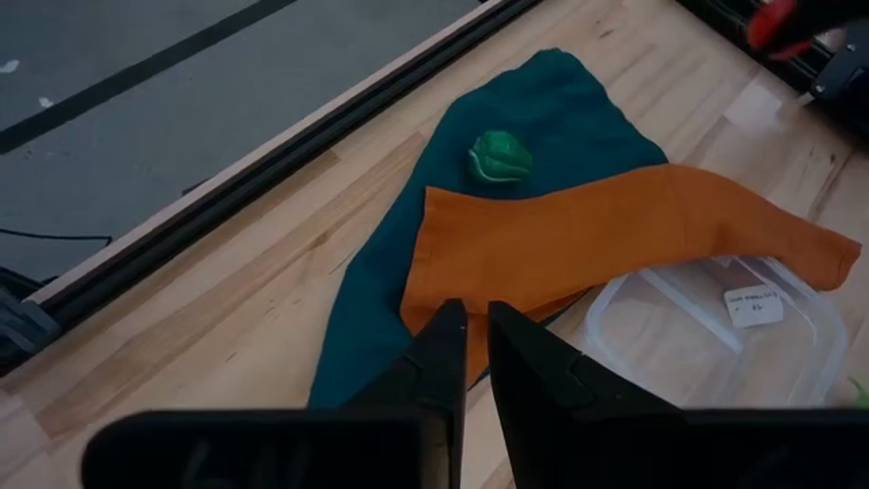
(1) How far in front of the tool tip does the teal cloth at (545, 102) sit along the gripper's axis, ignoring sideways offset? (Unit: centimeters) Answer in JSON.
Solution: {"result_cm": 39.4}
(2) Lining up with the teal cloth at (545, 102) — what's the left/right and up/down move for the gripper? (Unit: centimeters) Answer in JSON. Use signs: + is right and down.
Solution: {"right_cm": 10.3, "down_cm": -4.2}
